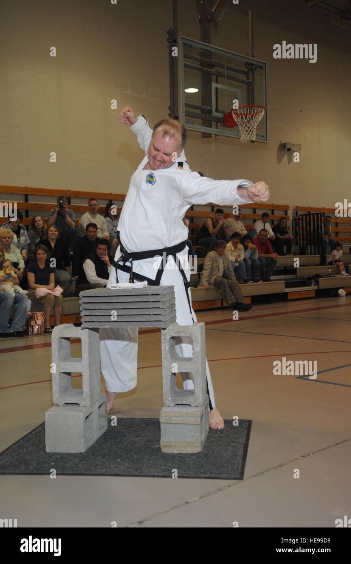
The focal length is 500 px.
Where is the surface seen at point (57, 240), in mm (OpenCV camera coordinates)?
(-1729, -613, 7312)

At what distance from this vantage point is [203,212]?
35.4 feet

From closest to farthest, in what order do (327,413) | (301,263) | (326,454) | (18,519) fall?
1. (18,519)
2. (326,454)
3. (327,413)
4. (301,263)

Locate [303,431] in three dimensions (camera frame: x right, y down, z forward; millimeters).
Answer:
(662, 776, 2594)

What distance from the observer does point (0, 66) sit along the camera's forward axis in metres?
7.85

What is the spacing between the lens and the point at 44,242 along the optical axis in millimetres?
7188

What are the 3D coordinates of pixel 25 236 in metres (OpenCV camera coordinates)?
(-2.17, -0.65, 7.23)

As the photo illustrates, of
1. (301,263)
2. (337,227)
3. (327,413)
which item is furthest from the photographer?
(337,227)

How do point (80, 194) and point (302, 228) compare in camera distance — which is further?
point (302, 228)

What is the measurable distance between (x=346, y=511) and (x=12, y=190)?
24.0 feet

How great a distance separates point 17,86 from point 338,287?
7758mm

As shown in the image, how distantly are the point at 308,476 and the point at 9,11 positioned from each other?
8394 millimetres

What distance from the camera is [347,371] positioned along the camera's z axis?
12.8ft

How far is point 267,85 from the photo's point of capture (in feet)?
39.7

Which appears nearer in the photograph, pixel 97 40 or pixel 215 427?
pixel 215 427

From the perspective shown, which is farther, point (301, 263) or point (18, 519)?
point (301, 263)

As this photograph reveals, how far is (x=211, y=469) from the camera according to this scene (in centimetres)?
214

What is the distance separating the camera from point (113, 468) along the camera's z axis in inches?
86.0

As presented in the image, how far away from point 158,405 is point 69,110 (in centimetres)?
699

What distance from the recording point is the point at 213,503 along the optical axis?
1.82m

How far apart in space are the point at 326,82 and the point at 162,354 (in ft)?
43.8

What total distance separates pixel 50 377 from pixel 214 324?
10.7ft

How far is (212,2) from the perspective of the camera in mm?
9805
